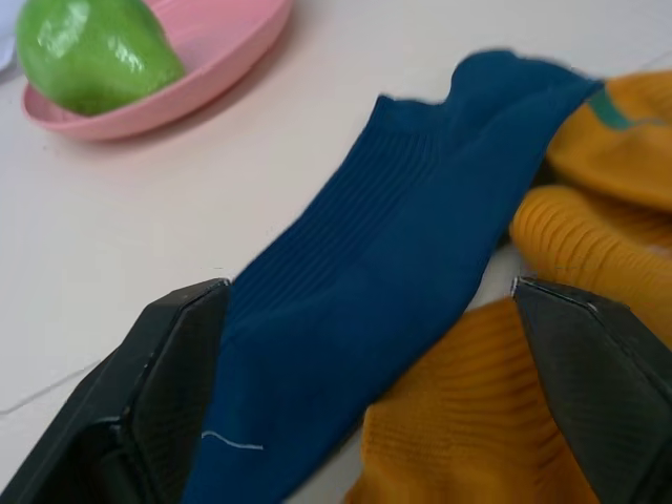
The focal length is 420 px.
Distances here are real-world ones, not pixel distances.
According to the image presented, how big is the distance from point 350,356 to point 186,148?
0.176 meters

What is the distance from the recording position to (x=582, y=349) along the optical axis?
0.240 ft

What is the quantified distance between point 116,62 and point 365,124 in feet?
0.441

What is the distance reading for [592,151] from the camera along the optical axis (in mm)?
127

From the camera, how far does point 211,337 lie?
86 mm

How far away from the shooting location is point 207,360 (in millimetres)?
82

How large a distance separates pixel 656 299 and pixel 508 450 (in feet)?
0.157

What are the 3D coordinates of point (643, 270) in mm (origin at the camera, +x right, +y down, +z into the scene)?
(71, 4, 95)

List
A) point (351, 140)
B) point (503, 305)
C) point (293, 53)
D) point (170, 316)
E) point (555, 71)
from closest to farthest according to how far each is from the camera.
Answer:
1. point (170, 316)
2. point (503, 305)
3. point (555, 71)
4. point (351, 140)
5. point (293, 53)

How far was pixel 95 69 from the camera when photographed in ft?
0.700

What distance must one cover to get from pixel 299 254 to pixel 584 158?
4.00 inches

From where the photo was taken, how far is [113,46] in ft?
0.698

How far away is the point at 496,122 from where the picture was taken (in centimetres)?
14.0

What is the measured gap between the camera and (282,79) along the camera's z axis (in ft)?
0.826

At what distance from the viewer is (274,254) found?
167 millimetres

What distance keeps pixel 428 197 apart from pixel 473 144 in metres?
0.024

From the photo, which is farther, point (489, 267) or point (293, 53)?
point (293, 53)

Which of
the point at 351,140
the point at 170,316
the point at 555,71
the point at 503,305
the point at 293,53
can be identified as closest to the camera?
the point at 170,316

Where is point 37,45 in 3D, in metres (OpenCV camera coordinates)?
(-0.157, -0.108, 0.215)

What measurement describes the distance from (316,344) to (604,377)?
0.075m

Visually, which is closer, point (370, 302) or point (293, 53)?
point (370, 302)

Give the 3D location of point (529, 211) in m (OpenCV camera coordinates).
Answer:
(0.054, -0.011, 0.117)

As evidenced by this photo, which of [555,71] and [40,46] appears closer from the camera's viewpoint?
[555,71]
